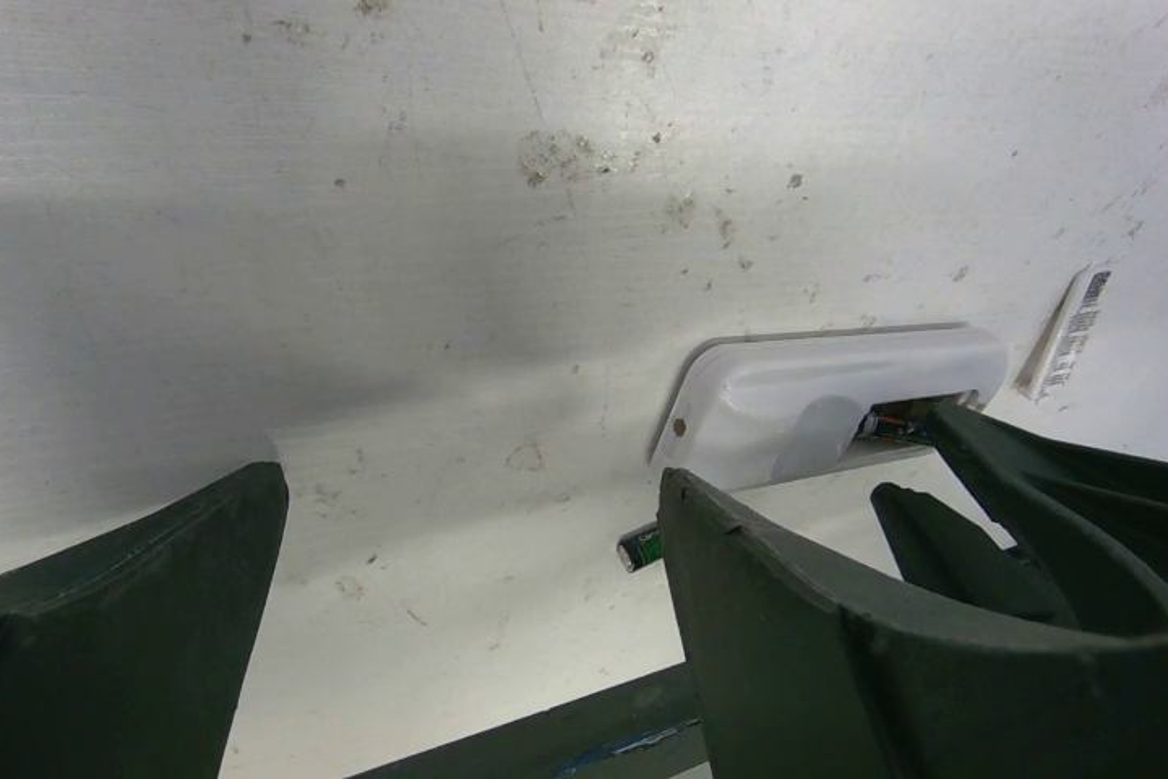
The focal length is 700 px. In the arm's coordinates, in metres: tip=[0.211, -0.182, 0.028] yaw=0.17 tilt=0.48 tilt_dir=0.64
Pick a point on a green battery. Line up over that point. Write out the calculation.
Green battery: pixel (638, 544)
Going straight down, the gripper lands at: (433, 416)
Gap right in the image ≈ 0.065 m
Gap up in the image ≈ -0.074 m
Image right, in the arm's axes = (cos(yaw), sin(yaw)) = (cos(0.17), sin(0.17)) = (0.986, 0.169)
Image up, in the arm's axes = (-sin(yaw), cos(yaw)) = (-0.169, 0.986)
Move = gap right × image right + gap up × image up = 0.065 × (0.986, 0.169) + (-0.074) × (-0.169, 0.986) = (0.077, -0.062) m
Goal = tip + move = (0.211, -0.182) + (0.077, -0.062) = (0.288, -0.244) m
Length of the move = √(0.077² + (-0.062)²) = 0.099 m
Lined up before moving (within 0.02 m)? 0.099 ≥ 0.02, so no
